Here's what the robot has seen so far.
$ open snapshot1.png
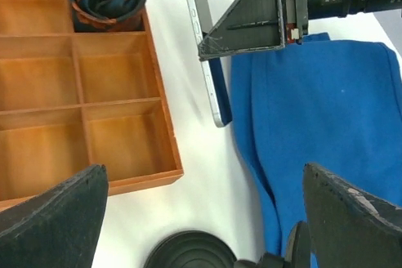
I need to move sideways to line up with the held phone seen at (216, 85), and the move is eleven millimetres right.
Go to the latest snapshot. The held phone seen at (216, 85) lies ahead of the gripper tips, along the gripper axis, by one hundred sixty-eight millimetres.
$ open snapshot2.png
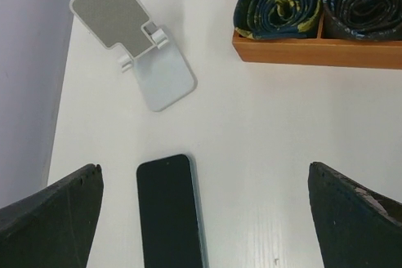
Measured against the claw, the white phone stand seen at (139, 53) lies left.
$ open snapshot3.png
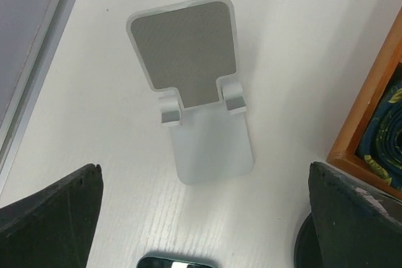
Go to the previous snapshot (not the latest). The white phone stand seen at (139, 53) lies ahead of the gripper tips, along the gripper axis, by two hundred fifty-six millimetres.
